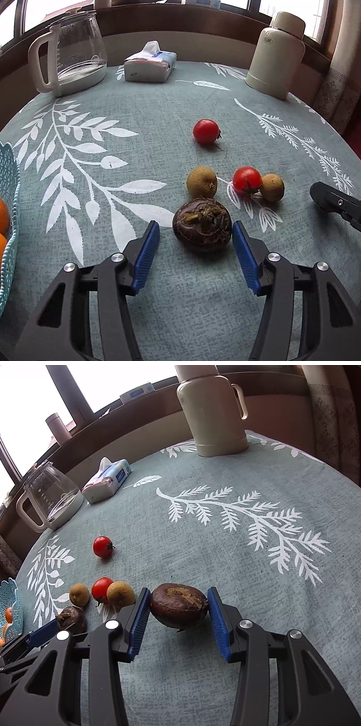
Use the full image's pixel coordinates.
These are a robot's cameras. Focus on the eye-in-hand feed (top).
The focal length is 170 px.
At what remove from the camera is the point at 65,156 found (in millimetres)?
164

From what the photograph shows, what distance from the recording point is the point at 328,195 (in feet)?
0.365

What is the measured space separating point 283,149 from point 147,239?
0.208 meters

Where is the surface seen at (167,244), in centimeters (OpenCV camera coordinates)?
(-1.0, 4.7, 12.0)

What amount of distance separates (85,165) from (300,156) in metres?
0.270

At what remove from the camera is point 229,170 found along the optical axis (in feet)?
0.562

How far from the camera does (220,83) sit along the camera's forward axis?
32.9cm

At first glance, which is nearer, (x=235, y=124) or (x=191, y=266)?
(x=191, y=266)

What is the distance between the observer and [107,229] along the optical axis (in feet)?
0.400

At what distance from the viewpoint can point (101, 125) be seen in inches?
7.92

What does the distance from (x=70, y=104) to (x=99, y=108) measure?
0.245 ft

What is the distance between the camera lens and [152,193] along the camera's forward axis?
14.7 centimetres

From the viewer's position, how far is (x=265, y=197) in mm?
145

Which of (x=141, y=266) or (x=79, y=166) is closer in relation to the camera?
(x=141, y=266)

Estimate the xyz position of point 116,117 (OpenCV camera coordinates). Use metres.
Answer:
(-0.088, -0.085, 0.212)

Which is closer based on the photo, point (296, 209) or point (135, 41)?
point (296, 209)

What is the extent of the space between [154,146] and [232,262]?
13.8 cm
